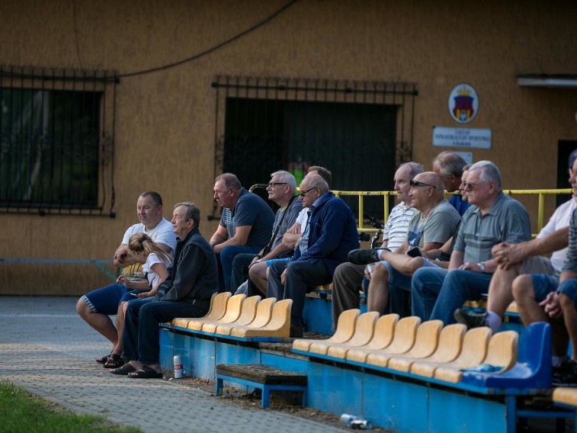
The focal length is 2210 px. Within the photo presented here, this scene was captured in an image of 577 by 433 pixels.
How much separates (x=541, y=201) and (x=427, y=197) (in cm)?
147

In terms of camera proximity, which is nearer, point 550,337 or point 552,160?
point 550,337

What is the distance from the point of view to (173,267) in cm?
1970

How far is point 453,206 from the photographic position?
1755 centimetres

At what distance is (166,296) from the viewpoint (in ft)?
64.5

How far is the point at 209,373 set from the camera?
18827 mm

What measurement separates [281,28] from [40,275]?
5.13 meters

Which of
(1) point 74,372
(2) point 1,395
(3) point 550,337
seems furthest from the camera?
(1) point 74,372

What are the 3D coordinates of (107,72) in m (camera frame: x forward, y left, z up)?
(32.31, 2.65, 2.10)

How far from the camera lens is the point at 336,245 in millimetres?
18501

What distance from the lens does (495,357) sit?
1211 cm

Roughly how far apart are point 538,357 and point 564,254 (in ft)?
7.87

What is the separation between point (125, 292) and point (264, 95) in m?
12.3

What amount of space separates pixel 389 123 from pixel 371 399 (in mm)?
19594

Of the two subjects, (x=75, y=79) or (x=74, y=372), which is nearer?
(x=74, y=372)

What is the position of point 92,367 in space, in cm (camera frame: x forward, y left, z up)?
(1989, 177, -136)

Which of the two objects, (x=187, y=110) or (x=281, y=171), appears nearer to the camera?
(x=281, y=171)

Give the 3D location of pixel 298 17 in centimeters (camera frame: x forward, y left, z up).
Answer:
(3300, -15, 298)

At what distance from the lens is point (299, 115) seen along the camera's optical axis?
33.3 m

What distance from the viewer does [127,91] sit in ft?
107

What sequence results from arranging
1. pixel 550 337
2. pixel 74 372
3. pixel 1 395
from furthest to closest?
pixel 74 372 > pixel 1 395 > pixel 550 337

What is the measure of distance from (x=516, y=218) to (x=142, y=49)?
1834cm

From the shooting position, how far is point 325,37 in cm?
3306
